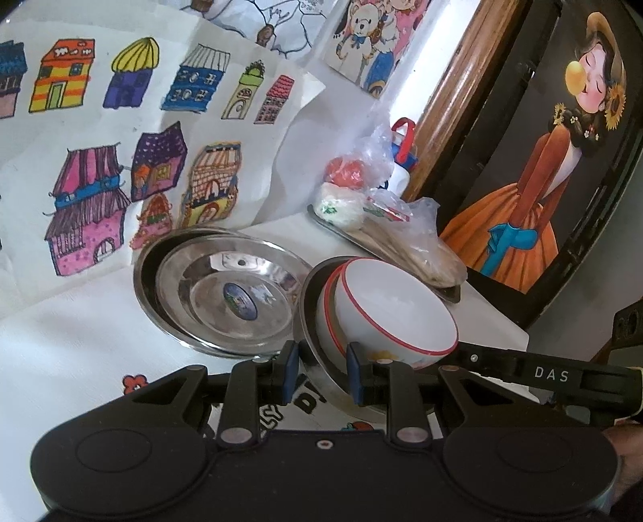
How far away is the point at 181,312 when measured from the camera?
8.57 inches

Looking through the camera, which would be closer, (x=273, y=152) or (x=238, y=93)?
(x=238, y=93)

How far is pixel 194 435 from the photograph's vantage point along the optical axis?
5.6 centimetres

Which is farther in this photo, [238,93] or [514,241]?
[514,241]

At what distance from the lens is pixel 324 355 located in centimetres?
15.2

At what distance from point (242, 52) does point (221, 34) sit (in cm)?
3.3

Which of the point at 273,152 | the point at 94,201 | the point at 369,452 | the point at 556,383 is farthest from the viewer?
the point at 273,152

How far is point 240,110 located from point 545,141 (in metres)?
0.969

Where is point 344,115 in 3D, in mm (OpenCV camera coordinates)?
(34, -263, 440)

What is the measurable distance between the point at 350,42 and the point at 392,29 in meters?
0.125

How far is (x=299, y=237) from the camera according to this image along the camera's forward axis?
436 mm

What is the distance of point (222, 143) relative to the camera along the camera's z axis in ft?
0.892

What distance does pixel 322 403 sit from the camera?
0.232 meters

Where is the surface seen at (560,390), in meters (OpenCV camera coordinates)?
(0.141, 0.068, 0.128)

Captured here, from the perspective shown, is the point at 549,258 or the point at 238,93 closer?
the point at 238,93

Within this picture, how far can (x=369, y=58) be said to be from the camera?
376mm

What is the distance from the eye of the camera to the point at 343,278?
0.171 meters

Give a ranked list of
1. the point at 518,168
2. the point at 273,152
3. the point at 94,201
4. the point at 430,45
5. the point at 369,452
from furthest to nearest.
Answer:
1. the point at 518,168
2. the point at 430,45
3. the point at 273,152
4. the point at 94,201
5. the point at 369,452

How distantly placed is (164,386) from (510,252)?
117.0cm

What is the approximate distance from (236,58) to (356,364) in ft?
0.858

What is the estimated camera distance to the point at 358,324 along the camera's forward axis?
153 mm

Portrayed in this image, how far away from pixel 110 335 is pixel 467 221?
965mm

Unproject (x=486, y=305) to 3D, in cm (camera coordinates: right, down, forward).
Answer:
(33.0, 5.8, 54.4)
